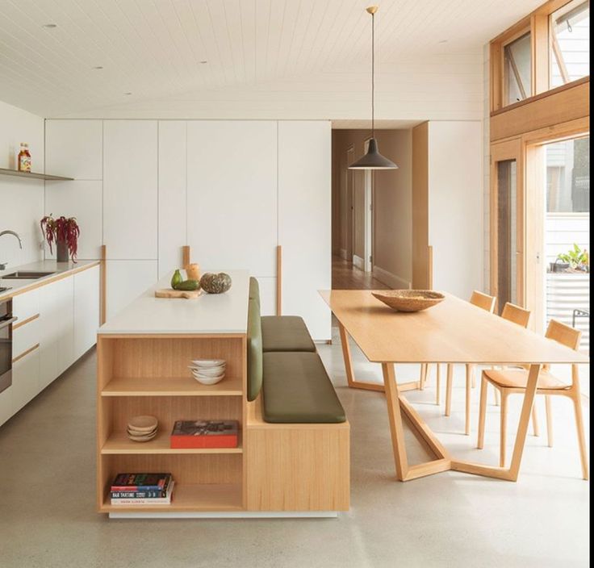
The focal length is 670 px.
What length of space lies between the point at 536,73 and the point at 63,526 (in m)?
4.89

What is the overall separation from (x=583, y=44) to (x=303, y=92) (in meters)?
2.76

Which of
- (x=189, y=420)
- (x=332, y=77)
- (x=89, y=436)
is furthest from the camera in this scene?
(x=332, y=77)

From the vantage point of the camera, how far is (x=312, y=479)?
2941 millimetres

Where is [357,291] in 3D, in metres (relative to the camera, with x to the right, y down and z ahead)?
(0.50, 0.06, 5.42)

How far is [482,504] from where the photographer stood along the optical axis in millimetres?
3121

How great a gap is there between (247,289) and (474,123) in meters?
3.69

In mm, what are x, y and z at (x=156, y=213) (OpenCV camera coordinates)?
(-1447, -730, 6879)

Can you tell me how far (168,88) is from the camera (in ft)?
20.6

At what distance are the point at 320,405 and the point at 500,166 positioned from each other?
4.25m

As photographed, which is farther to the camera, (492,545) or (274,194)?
(274,194)

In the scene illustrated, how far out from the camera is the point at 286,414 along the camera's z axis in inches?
116

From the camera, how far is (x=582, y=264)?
202 inches

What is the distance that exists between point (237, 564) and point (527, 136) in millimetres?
4481

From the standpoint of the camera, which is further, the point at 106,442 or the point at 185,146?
the point at 185,146

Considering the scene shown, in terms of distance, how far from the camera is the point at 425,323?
3.90 metres

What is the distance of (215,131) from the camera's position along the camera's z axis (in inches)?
268

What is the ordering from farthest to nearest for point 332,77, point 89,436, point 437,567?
point 332,77 > point 89,436 > point 437,567

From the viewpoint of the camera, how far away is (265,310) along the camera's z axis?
276 inches

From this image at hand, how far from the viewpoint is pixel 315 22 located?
4.94 metres

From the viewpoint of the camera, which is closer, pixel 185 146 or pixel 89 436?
pixel 89 436

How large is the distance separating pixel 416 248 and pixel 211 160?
95.1 inches

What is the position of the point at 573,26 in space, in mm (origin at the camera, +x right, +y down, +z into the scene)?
(2099, -1958, 5055)
